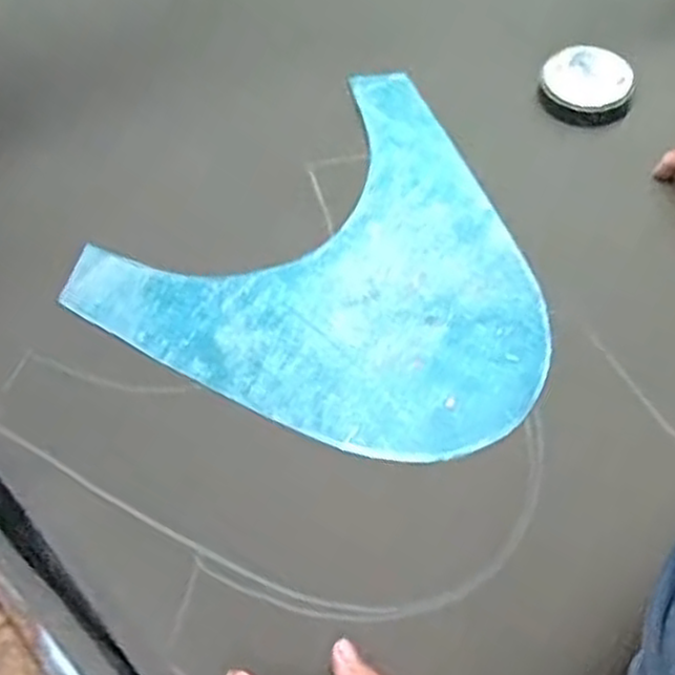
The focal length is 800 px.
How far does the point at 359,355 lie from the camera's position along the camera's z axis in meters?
0.568

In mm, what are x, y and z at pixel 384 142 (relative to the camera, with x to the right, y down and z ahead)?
(40, -164, 669)

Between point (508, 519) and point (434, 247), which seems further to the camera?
point (434, 247)

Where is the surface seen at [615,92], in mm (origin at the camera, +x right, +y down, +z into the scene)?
(235, -206, 667)

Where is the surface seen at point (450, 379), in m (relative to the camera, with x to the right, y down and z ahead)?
(0.079, 0.029, 0.553)

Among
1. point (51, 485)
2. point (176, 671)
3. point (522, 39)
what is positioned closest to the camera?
point (176, 671)

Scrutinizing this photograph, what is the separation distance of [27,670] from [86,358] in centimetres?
21.0

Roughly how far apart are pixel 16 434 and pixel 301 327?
0.685 feet

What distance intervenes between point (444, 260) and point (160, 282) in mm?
216

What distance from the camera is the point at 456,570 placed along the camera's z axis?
531 mm

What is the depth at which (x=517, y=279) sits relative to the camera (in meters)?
0.596

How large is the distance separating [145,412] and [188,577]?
12.3cm

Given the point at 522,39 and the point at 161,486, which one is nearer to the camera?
the point at 161,486

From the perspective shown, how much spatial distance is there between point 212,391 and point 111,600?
153 mm

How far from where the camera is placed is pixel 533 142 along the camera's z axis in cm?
85.9

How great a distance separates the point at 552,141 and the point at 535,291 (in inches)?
12.78

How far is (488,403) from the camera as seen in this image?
1.788 ft

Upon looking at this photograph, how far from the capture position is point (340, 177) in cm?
67.0

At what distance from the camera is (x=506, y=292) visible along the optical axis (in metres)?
0.591

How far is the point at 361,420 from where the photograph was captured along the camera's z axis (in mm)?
542

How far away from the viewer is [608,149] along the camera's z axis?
823 millimetres

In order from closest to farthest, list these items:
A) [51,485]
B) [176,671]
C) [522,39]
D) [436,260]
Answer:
1. [176,671]
2. [51,485]
3. [436,260]
4. [522,39]
